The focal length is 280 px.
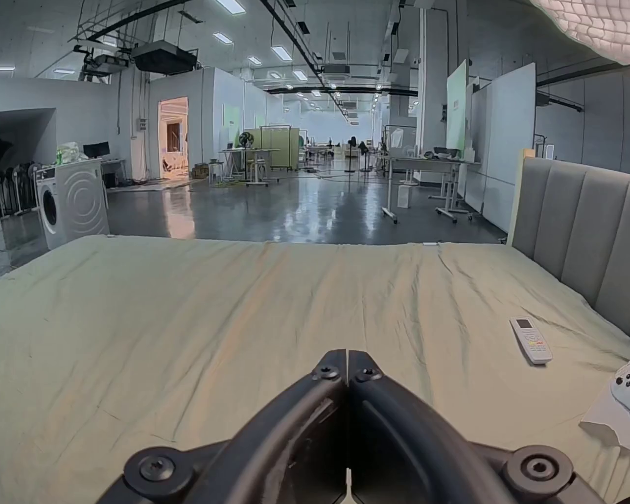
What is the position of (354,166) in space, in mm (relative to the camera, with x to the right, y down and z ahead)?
(956, -2121, 6599)

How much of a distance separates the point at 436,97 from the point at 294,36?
4.119 m

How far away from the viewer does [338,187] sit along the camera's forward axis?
17.088 ft

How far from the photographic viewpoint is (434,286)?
66.0cm

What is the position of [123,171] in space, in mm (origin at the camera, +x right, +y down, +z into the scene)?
(-5187, -2027, 6147)

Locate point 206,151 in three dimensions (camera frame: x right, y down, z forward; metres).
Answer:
(-2.830, -2.500, 6.540)

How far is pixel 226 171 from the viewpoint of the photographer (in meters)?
6.348

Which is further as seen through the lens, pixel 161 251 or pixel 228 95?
pixel 228 95

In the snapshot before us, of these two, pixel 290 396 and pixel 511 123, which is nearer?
pixel 290 396

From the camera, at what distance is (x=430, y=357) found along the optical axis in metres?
0.433

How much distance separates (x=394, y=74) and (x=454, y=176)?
4.699 metres

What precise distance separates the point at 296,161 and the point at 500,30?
6413 mm

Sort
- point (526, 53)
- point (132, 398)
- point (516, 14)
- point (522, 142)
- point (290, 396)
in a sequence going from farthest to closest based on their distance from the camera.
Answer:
point (526, 53)
point (516, 14)
point (522, 142)
point (132, 398)
point (290, 396)

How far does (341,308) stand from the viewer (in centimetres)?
60.1

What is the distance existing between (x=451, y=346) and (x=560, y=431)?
253 millimetres

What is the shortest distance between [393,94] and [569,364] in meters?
7.303

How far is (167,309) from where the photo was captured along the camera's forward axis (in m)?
0.587

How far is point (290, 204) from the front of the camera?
13.035 ft

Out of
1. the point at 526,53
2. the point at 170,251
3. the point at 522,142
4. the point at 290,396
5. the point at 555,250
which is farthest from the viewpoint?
the point at 526,53

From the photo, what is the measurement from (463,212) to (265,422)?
3.826 m

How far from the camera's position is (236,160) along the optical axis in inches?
250.48

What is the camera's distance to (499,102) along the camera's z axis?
2400 millimetres

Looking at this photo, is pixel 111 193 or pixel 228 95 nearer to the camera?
pixel 111 193
